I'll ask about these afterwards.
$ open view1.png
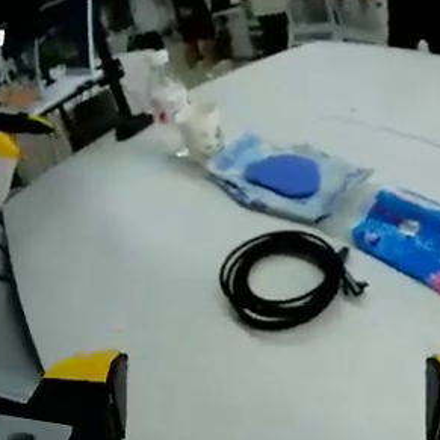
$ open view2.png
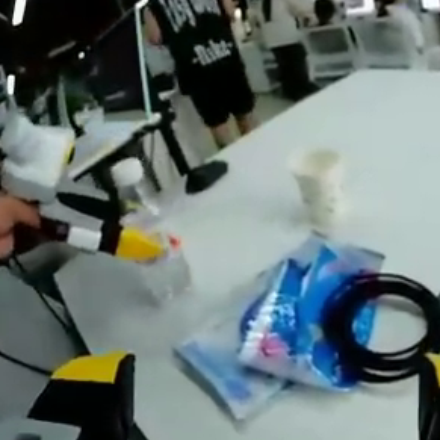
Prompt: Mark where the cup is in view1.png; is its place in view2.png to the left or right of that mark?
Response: right

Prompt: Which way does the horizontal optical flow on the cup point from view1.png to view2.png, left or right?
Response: right

